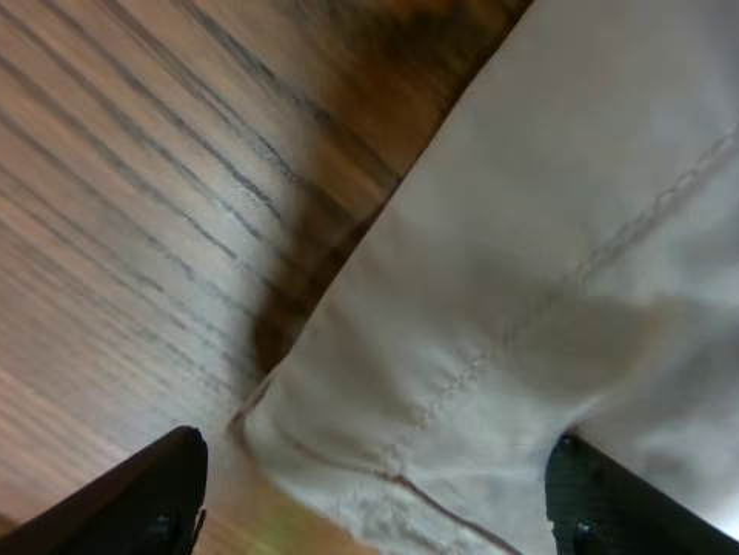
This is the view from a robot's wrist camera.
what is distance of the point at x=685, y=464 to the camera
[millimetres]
The depth is 91 mm.

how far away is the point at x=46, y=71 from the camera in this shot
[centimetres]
7.7 cm, roughly.

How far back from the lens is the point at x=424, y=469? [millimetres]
Around 105 mm.

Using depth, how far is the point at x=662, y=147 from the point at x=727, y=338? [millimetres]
Looks like 34 mm.

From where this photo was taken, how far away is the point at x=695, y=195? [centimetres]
6.8 cm.

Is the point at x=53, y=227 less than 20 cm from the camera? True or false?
true

